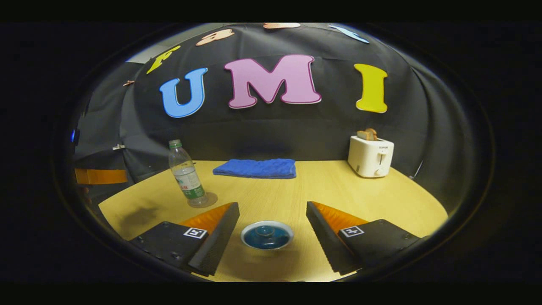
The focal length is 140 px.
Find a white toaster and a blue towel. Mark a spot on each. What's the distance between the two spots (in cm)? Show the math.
White toaster: at (371, 153), depth ≈ 37.6 cm
Blue towel: at (277, 168), depth ≈ 52.6 cm
Gap across the image ≈ 32.7 cm
Depth gap = 52.6 - 37.6 = 15.0 cm
Straight-line distance = sqrt(gap across the image^2 + depth gap^2) = sqrt(32.7^2 + 15.0^2) = 36.0 cm
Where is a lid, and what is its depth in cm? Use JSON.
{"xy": [277, 236], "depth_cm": 18.9}
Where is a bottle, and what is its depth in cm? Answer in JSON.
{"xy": [181, 165], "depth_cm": 26.9}
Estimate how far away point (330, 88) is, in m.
0.446
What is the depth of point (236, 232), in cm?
23.3
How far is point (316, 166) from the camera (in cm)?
57.6
